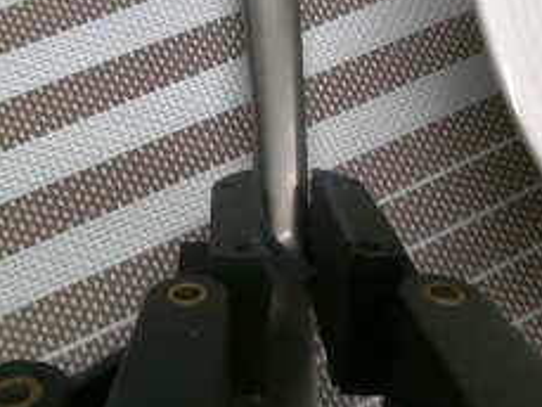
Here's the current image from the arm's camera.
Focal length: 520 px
Query: Estimate, in the real 3D scene, the distance from point column 124, row 233 to the utensil handle near column 275, row 102.
(a) 0.044 m (b) 0.024 m
Result: a
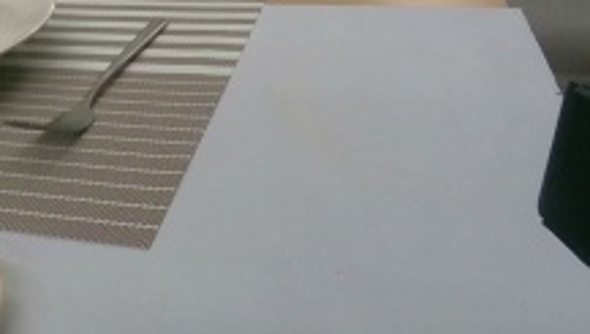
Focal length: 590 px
Query: Estimate, in the real 3D scene, the distance from point column 183, row 199 to the fork near column 72, row 120.
(a) 0.097 m (b) 0.049 m (c) 0.025 m (d) 0.192 m
Result: a
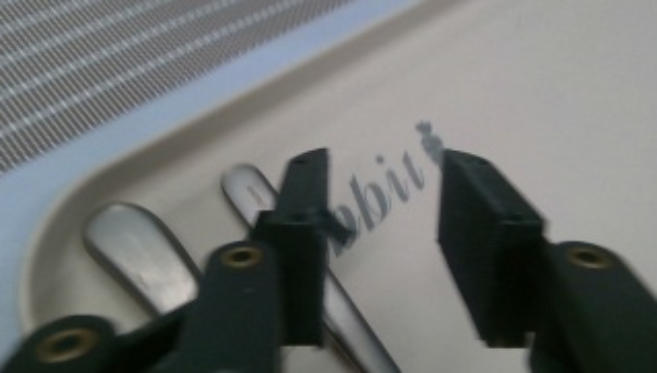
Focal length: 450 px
Query: Estimate, in the real 3D scene, the distance from point column 194, row 258 to the spoon near column 139, row 252.
(a) 0.014 m (b) 0.125 m (c) 0.030 m (d) 0.061 m
Result: a
